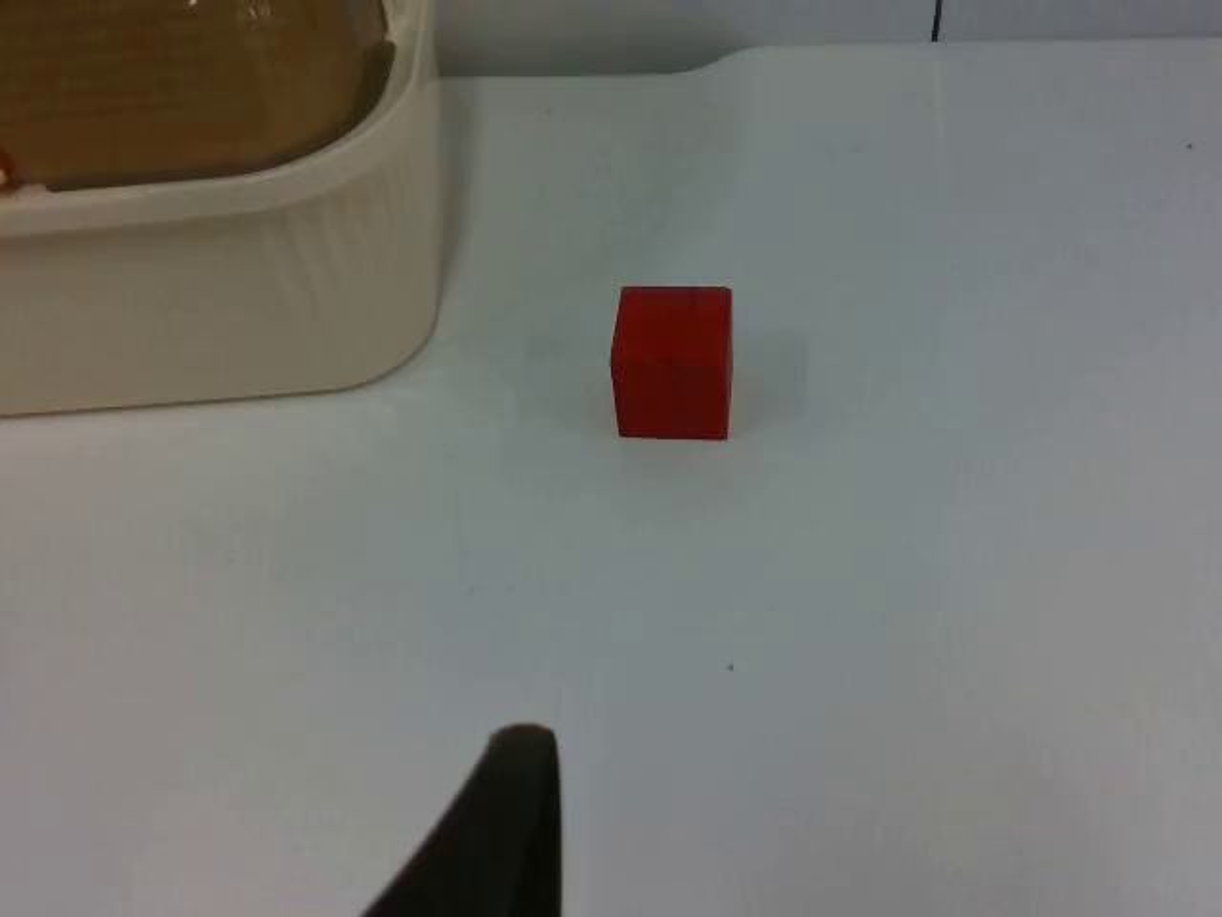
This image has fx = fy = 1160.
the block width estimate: 1.9 inches
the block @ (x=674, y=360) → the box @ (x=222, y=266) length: 7.5 inches
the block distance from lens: 18.7 inches
